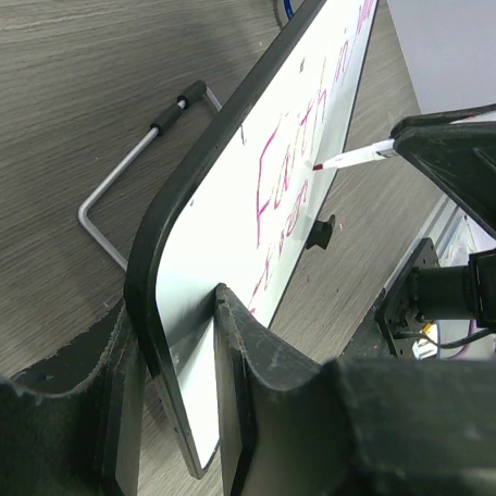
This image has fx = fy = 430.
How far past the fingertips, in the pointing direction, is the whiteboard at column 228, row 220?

1.1 cm

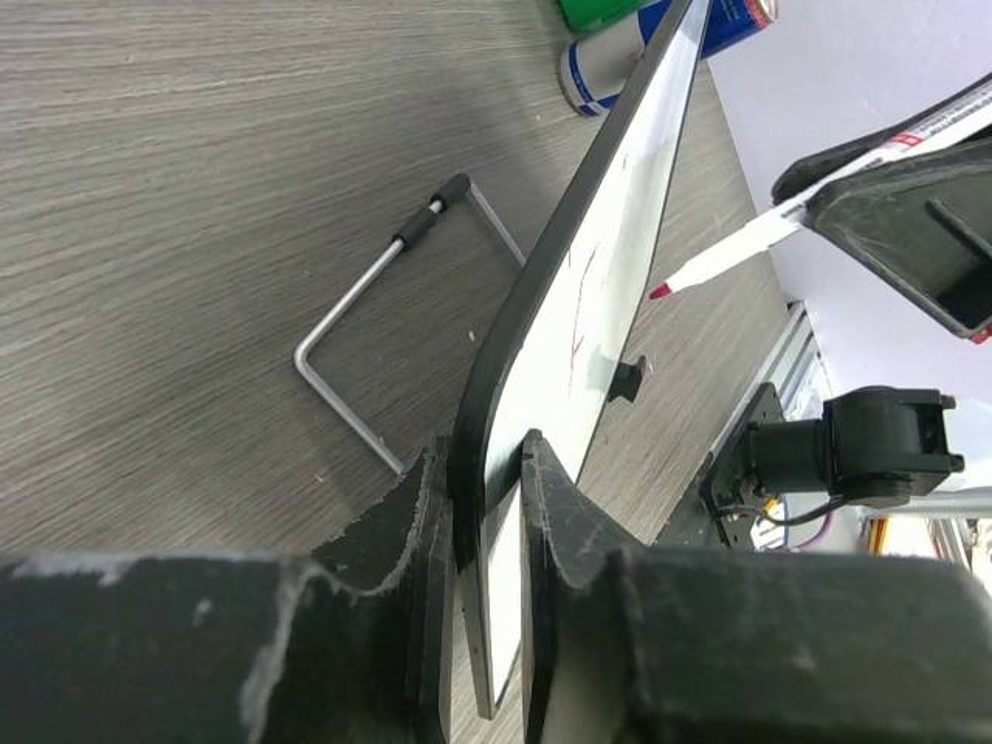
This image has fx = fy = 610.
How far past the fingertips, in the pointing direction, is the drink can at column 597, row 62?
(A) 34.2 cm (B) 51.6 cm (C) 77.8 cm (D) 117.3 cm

A

